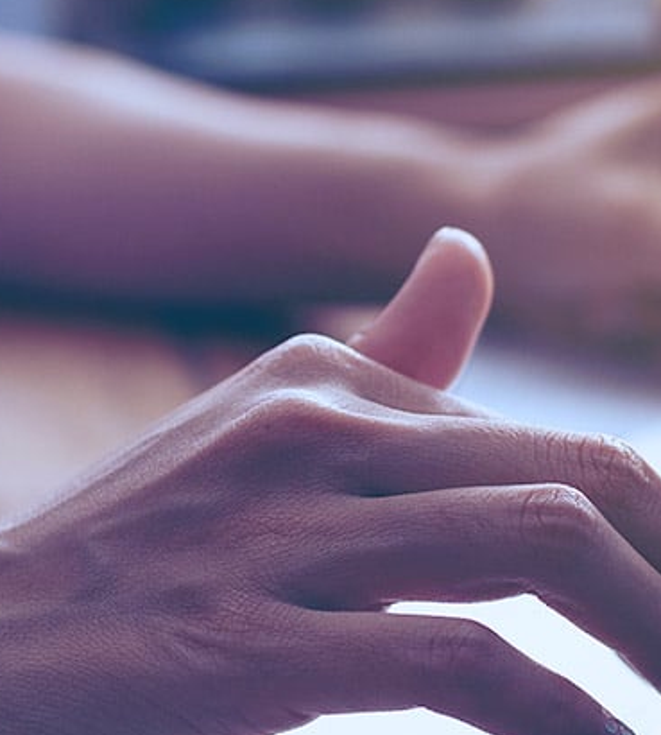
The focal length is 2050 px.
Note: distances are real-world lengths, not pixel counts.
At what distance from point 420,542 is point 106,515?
0.25ft

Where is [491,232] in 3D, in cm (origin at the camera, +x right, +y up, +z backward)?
(7, 6, -91)

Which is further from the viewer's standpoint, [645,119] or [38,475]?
[645,119]

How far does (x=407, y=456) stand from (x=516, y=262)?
456 mm

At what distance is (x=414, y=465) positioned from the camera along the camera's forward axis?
45 centimetres

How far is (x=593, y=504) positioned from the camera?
44 centimetres

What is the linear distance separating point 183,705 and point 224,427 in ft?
0.22

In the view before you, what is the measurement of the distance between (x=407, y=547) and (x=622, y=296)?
0.44 m

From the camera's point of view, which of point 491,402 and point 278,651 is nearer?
point 278,651

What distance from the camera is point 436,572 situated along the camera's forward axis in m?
0.43

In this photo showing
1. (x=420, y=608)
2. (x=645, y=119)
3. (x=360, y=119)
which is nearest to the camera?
(x=420, y=608)

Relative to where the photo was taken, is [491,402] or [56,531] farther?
[491,402]

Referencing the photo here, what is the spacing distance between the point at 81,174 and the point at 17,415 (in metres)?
0.21

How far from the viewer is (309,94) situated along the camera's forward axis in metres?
1.19

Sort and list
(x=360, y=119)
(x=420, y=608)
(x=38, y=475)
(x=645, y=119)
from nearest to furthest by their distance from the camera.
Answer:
(x=420, y=608) → (x=38, y=475) → (x=645, y=119) → (x=360, y=119)

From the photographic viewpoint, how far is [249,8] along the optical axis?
4.60 ft

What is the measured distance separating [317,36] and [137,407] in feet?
1.67

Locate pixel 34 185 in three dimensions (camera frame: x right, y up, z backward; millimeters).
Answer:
(-145, 89, -1028)

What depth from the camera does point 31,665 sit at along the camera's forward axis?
0.44 metres

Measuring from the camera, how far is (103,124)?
3.42 feet

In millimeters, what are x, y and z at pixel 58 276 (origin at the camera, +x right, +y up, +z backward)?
(-133, 44, -1014)

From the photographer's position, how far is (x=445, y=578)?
43 centimetres

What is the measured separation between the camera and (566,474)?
0.45 metres
